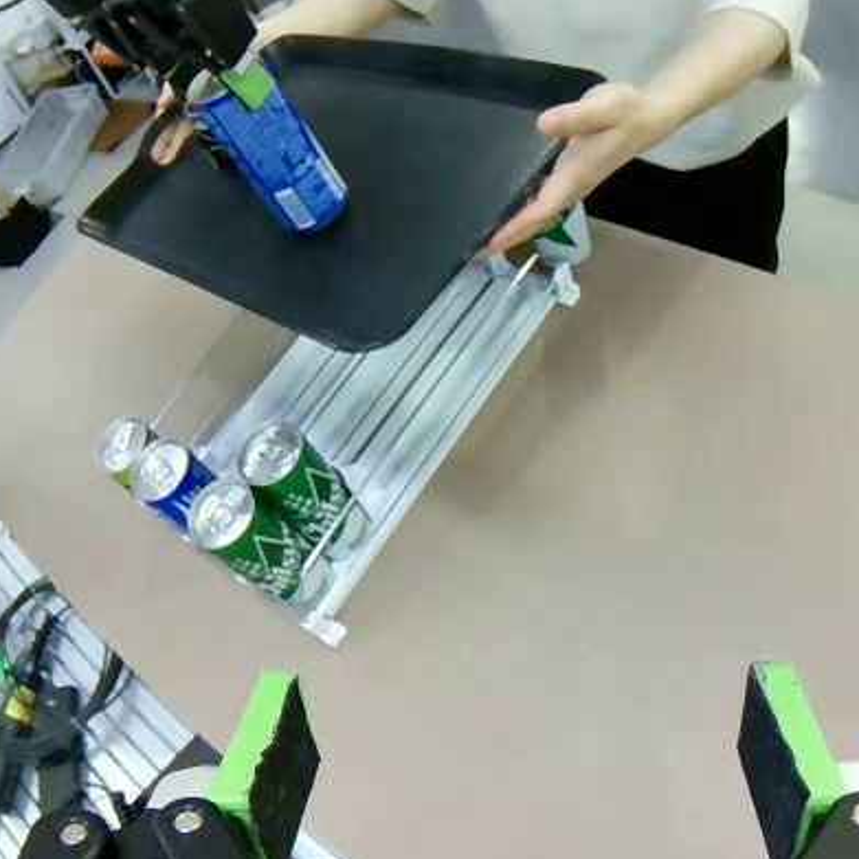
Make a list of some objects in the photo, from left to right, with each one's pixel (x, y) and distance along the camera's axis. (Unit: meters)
1. green soda can: [124, 442]; 0.572 m
2. green soda can: [227, 519]; 0.495 m
3. green soda can: [275, 460]; 0.510 m
4. metal can rack: [387, 418]; 0.681 m
5. green soda can: [565, 240]; 0.708 m

